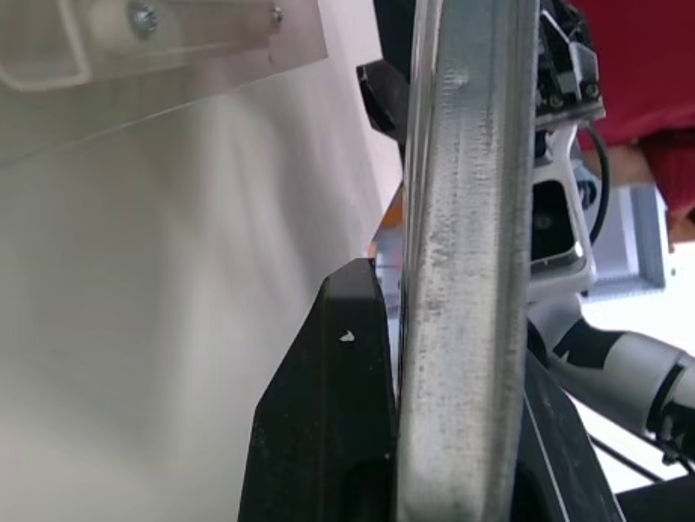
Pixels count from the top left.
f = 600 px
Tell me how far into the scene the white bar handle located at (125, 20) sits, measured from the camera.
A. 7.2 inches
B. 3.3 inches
A.
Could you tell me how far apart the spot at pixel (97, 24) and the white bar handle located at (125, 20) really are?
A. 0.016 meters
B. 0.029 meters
A.
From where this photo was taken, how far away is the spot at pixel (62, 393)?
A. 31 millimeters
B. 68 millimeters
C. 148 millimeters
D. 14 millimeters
C.
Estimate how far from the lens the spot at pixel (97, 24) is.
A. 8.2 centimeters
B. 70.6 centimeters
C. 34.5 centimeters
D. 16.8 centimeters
D.
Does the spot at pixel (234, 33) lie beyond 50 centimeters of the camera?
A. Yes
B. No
B.
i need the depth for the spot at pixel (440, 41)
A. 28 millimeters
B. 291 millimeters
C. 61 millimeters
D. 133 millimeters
C.
